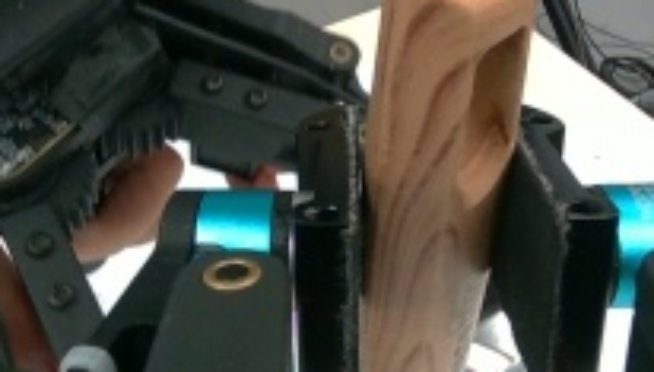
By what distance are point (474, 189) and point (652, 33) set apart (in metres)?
1.781

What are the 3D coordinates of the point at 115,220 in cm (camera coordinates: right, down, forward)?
(-5.5, 0.9, 18.3)

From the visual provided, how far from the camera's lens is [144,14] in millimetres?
147

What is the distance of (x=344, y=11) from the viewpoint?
1890 millimetres

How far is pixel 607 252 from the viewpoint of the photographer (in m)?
0.076

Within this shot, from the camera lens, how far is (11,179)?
12.6 cm

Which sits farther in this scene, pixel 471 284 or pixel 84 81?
pixel 84 81

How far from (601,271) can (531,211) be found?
1.1 centimetres

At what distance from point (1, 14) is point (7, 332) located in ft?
0.184

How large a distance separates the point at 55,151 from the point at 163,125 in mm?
27

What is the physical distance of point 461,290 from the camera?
0.096 m

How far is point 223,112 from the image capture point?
14.8 cm

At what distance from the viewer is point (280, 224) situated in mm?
81

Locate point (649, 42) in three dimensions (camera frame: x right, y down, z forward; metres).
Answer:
(0.781, -0.346, 1.619)

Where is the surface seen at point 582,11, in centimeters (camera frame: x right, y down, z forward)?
(66.4, -45.3, 173.7)

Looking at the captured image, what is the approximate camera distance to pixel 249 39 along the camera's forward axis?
156mm

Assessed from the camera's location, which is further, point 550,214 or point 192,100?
point 192,100

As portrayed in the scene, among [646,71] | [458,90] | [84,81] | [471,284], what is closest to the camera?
[458,90]

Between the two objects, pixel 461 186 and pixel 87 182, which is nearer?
pixel 461 186

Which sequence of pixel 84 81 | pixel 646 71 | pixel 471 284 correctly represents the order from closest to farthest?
pixel 471 284, pixel 84 81, pixel 646 71

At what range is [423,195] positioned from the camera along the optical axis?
0.276 ft

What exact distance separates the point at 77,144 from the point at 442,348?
81 millimetres
